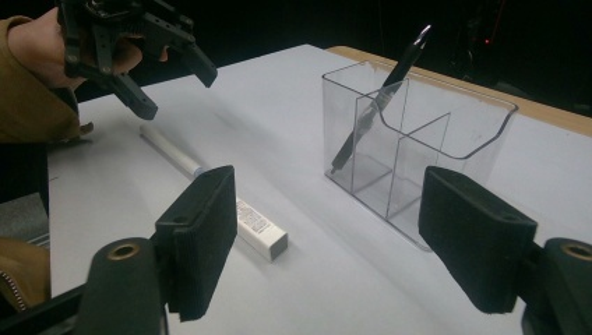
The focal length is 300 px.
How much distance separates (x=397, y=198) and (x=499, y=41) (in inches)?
84.99

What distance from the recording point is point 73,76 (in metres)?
0.243

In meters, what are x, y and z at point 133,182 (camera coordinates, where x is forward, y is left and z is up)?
(0.310, 0.167, -0.015)

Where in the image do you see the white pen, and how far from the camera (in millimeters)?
(168, 150), 336 millimeters

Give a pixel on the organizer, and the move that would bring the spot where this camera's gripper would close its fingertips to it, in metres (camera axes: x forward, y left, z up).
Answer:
[447,140], offset (0.125, -0.110, 0.028)

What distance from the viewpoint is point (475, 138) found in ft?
0.720

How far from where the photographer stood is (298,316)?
192mm

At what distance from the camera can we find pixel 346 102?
231 mm

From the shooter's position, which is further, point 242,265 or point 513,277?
point 242,265

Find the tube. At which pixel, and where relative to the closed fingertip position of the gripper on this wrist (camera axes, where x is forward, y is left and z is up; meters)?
(259, 231), offset (0.111, 0.036, -0.040)

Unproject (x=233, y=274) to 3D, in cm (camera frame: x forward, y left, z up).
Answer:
(21.8, 4.5, -7.7)

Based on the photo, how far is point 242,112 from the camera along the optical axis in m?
0.427

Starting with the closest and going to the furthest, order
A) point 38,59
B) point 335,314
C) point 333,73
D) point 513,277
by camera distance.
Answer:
point 513,277
point 335,314
point 333,73
point 38,59

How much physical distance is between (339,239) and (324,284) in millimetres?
42

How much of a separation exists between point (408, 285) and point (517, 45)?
210.4cm

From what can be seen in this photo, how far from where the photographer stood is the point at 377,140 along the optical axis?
219mm

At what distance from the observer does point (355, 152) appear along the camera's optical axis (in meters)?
0.247

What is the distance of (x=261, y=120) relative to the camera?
0.405 metres

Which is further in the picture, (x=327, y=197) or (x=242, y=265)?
(x=327, y=197)

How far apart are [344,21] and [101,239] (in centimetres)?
138.2
